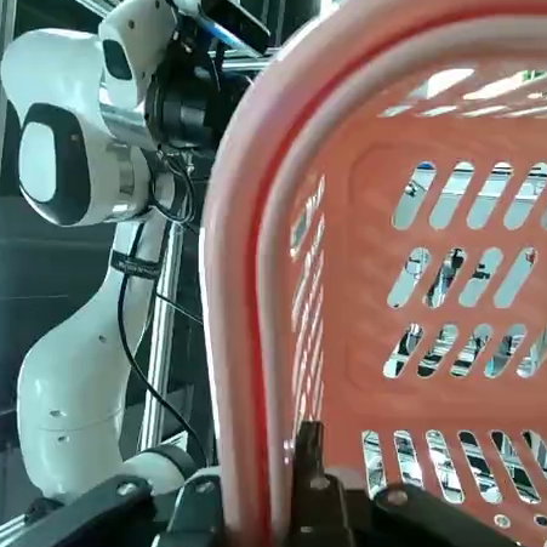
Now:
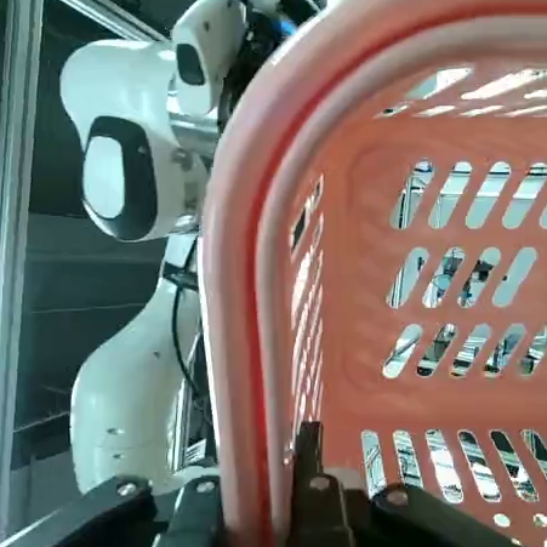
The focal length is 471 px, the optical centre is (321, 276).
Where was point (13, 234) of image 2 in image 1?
out of view
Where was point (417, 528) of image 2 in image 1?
on the gripper
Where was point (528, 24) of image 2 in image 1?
on the gripper
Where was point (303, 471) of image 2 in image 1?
on the gripper
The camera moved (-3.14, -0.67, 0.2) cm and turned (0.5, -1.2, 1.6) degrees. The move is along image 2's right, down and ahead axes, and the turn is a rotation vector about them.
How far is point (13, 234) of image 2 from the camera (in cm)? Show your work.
Same point in image 1: out of view, so can't triangulate
Estimated depth ≈ 80.7 cm
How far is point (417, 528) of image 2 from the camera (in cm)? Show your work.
Same point in image 1: it moves with the camera, so can't triangulate
Estimated depth ≈ 9.2 cm
